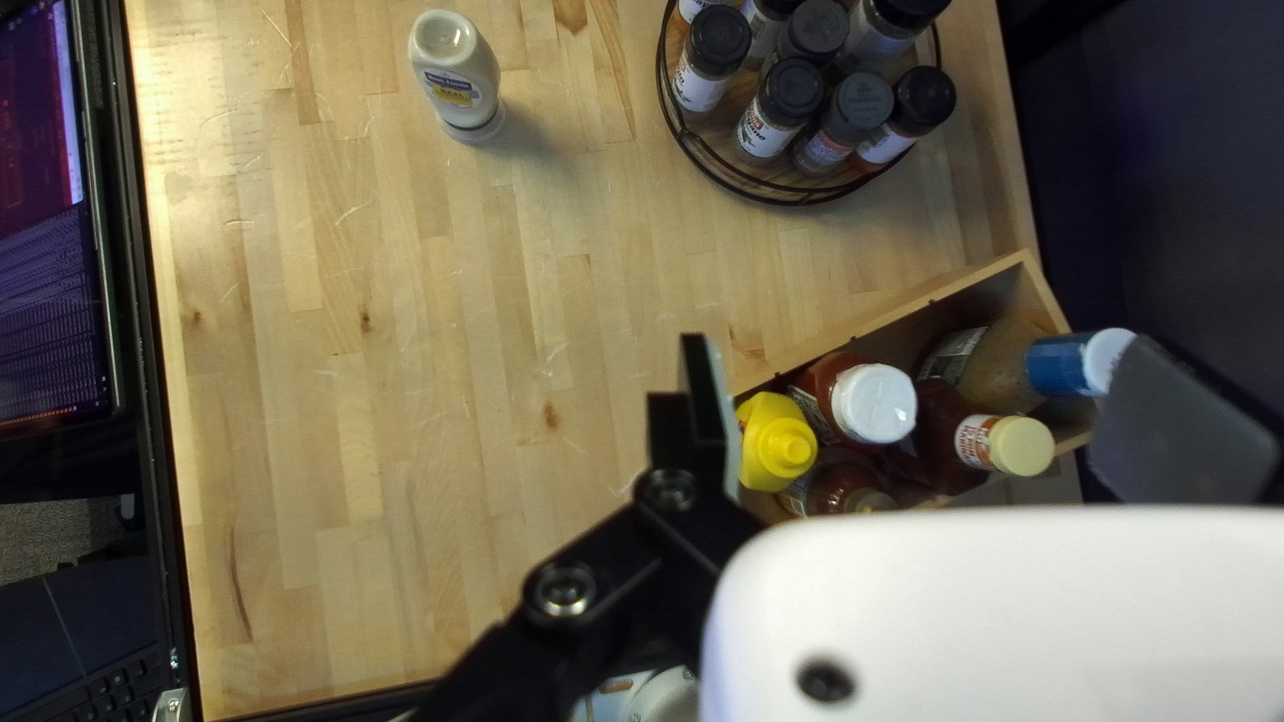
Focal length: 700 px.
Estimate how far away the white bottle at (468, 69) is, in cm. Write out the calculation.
Real span ≈ 5.9 cm
Endpoints: (425, 92), (495, 56)
Span in the image = √((495 − 425)² + (92 − 56)²) = 79 px
Distance = focal length × real span / span in the image = 700 × 5.9 / 79 = 52.3 cm
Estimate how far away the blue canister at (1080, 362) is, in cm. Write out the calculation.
Real span ≈ 3.7 cm
Endpoints: (1080, 333), (1080, 394)
Span in the image = 394 − 333 = 61 px
Distance = focal length × real span / span in the image = 700 × 3.7 / 61 = 42.5 cm
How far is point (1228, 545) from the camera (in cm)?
8.3
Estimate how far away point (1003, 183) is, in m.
0.643
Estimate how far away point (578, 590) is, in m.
0.103
